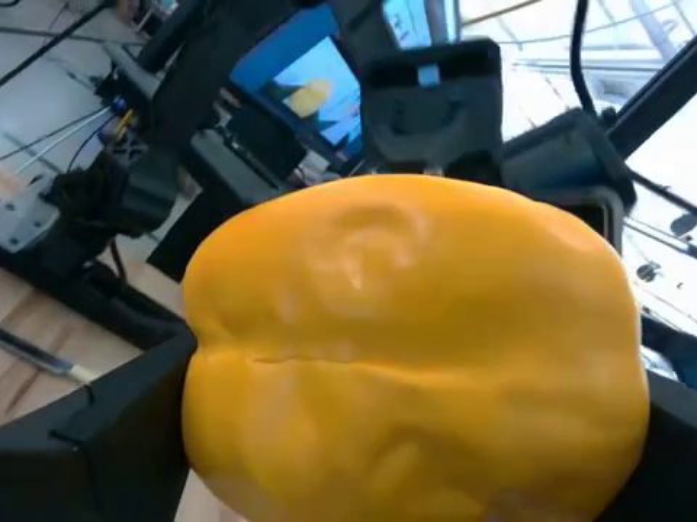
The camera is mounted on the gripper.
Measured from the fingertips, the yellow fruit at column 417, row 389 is 44 mm away.
